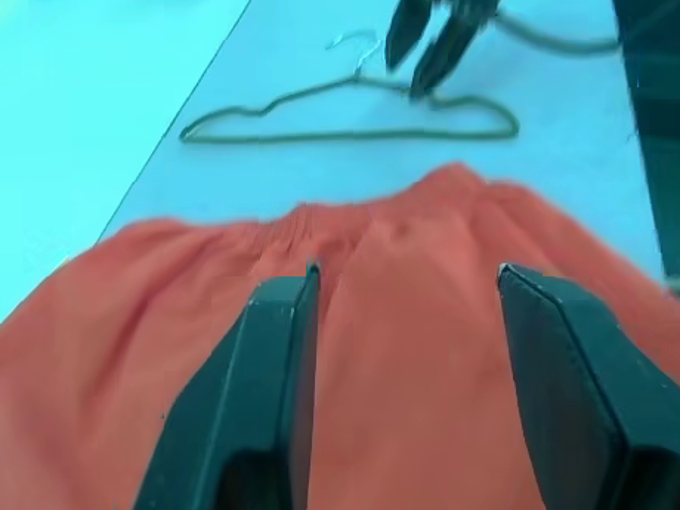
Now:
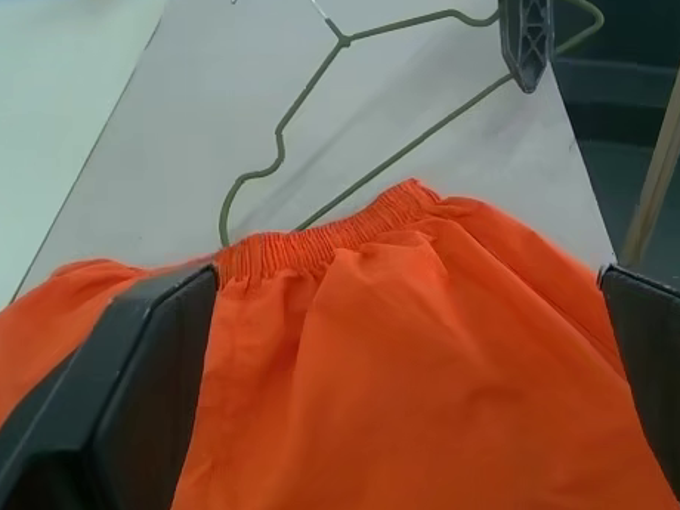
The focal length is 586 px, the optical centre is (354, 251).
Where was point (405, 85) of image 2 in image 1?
[469, 72]
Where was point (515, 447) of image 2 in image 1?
hidden
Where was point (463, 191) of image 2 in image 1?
[513, 177]
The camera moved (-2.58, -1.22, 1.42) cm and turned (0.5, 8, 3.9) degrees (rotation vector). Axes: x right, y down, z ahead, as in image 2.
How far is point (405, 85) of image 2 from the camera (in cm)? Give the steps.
In image 1: (469, 72)
Lens distortion: small
With the camera's turn undone = (469, 72) rotated by (-0.5, -8, -3.9) degrees = (374, 76)
Parallax in x = 374 − 405 = -31 px
Pixels from centre = 374 − 354 = 20 px
Depth = (focal length × move right − pixels from centre × move ahead) / parallax = (586 × (-2.58) − 20 × 1.42) / (-31) = (-1511.88 − 28.4) / (-31) = -1540.28 / (-31) = 49.7 cm
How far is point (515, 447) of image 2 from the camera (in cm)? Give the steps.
In image 1: hidden, so can't triangulate
Depth ≈ 26.6 cm
